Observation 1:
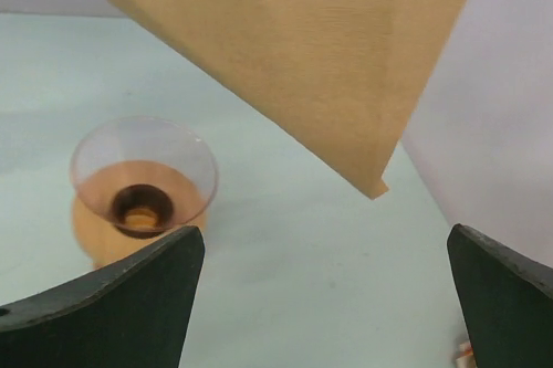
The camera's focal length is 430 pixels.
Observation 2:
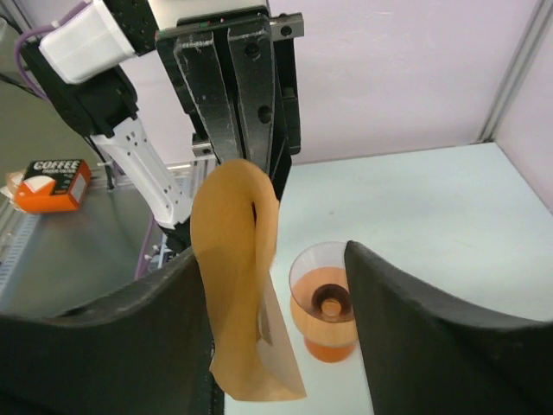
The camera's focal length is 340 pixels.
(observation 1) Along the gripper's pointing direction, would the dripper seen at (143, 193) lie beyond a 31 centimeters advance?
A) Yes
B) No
B

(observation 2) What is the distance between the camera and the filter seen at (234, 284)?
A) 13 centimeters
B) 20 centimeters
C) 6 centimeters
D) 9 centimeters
A

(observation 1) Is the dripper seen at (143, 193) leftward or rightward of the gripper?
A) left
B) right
A

